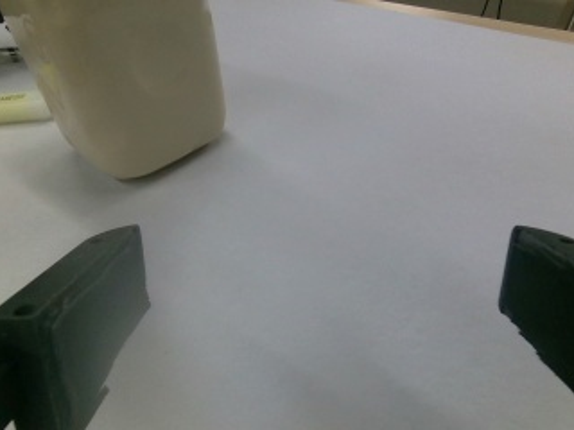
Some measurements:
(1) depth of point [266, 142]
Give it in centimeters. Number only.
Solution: 23.7
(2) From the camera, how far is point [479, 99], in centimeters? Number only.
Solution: 26.5
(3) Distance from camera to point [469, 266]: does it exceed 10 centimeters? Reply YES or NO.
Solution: YES
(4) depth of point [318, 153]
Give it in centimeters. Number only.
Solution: 22.6
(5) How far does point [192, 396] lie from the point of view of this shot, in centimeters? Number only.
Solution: 12.8
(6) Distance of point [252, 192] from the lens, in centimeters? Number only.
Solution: 20.3
